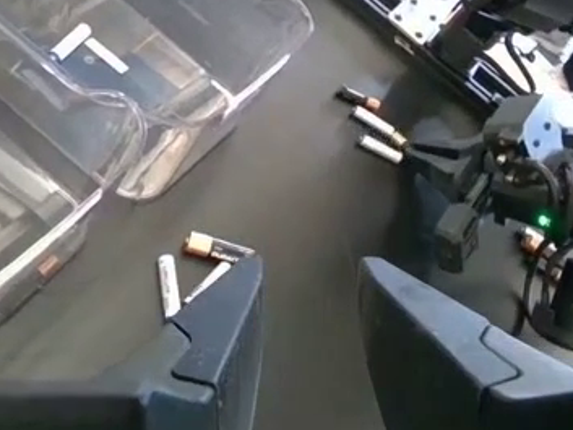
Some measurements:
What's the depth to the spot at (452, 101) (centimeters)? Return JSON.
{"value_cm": 60.0}
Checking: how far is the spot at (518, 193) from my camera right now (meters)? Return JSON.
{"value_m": 0.418}
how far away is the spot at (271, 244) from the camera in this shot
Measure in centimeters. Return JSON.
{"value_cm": 39.6}
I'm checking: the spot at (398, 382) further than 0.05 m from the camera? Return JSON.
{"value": true}
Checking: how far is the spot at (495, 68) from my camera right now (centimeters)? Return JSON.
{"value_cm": 62.7}
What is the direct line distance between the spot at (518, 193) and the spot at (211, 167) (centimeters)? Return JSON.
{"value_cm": 24.0}
